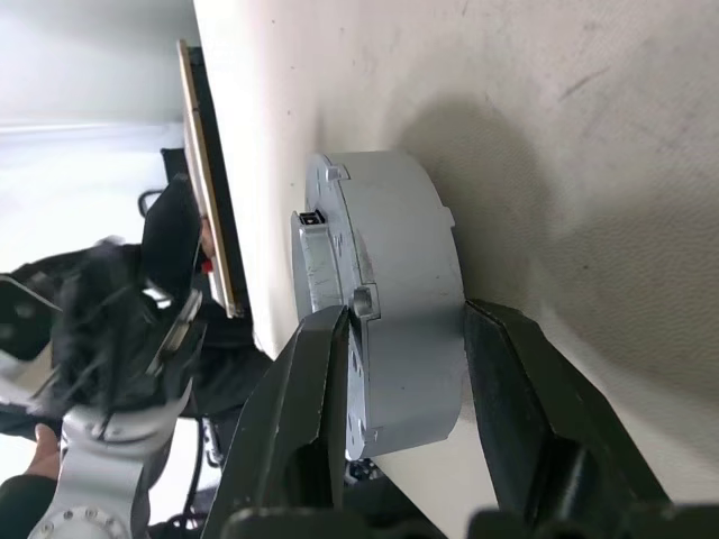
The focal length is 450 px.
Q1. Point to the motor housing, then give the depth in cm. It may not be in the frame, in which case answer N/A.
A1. (399,240), 9.6 cm

